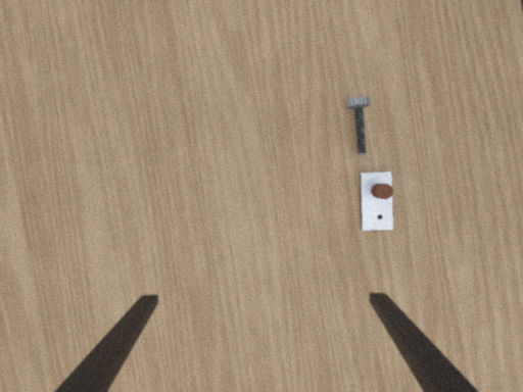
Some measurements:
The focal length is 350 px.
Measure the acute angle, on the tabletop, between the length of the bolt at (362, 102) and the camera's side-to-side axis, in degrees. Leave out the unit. 85
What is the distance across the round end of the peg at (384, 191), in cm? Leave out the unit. 1.6
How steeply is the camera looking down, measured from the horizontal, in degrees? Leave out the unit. 84
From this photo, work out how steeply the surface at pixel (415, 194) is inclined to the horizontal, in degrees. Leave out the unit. 0
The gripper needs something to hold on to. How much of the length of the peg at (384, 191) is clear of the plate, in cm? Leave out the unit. 2.8
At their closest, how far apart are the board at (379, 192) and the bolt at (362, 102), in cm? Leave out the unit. 1.9
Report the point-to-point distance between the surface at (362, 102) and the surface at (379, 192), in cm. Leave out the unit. 9.4
